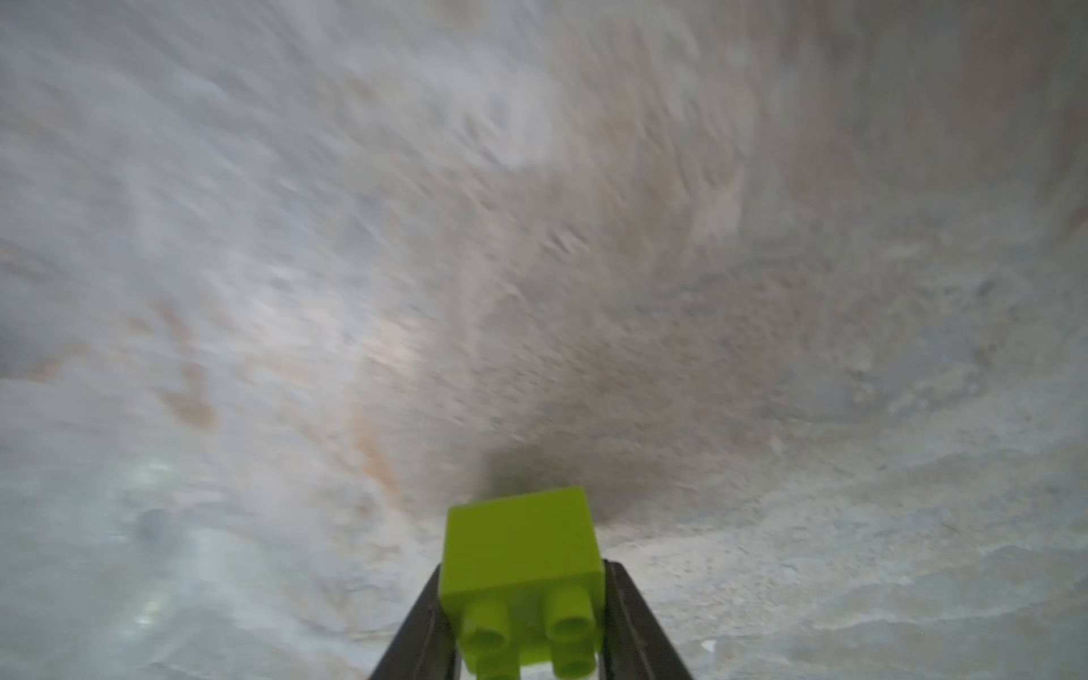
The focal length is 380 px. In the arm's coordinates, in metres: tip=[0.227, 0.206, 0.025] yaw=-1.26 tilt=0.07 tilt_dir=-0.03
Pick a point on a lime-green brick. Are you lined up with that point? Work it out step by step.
Lime-green brick: at (525, 547)
Going straight down, the gripper lands at: (529, 577)
Error right in the image: about -0.002 m
Error up in the image: about 0.021 m
Image right, in the arm's axes = (cos(yaw), sin(yaw)) = (cos(-1.26), sin(-1.26)) = (0.306, -0.952)
Image up, in the arm's axes = (-sin(yaw), cos(yaw)) = (0.952, 0.306)
Move = error right * image right + error up * image up = -0.002 * (0.306, -0.952) + 0.021 * (0.952, 0.306) = (0.019, 0.008) m
New position = tip + move = (0.227, 0.206) + (0.019, 0.008) = (0.246, 0.214) m
Distance to move = sqrt(0.019^2 + 0.008^2) = 0.021 m
Lined up (within 0.02 m)? 0.021 >= 0.02, so no
